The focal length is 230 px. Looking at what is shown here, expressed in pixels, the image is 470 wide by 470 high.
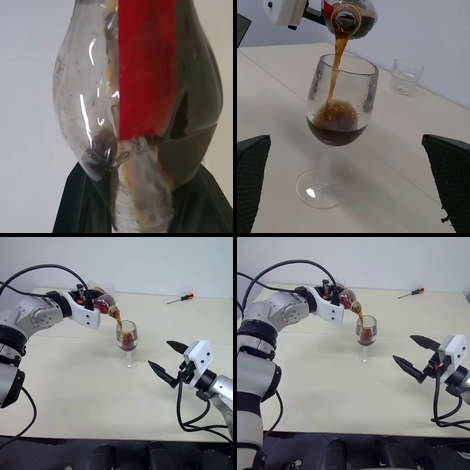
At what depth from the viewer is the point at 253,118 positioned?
39.9 cm

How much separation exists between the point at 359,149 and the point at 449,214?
0.31m

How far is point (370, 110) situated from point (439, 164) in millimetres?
153

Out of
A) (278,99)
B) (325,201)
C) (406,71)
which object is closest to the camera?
(325,201)

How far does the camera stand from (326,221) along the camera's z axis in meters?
0.27

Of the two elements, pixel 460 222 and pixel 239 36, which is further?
pixel 239 36

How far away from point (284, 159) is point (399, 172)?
0.600ft

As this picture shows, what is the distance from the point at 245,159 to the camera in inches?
2.78

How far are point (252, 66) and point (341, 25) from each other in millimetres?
453

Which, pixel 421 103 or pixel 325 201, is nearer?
pixel 325 201

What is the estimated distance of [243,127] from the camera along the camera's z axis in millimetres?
371

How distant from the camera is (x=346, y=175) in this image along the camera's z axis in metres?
0.34

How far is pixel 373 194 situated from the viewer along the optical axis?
1.055 feet

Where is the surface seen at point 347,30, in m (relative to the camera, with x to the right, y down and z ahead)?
(-0.007, -0.085, 0.229)

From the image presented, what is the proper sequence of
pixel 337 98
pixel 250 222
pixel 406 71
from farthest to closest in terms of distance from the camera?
pixel 406 71
pixel 337 98
pixel 250 222

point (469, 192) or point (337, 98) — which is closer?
point (469, 192)

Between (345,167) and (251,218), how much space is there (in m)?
0.28

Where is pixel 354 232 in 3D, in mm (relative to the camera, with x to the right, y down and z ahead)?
(1, 136, 266)

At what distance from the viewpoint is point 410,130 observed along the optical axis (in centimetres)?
49.9

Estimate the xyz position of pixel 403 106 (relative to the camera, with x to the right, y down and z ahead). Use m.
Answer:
(0.125, -0.026, 0.603)

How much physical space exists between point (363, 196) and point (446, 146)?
0.25m

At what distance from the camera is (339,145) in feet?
0.81

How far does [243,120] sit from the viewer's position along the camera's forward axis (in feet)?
1.27
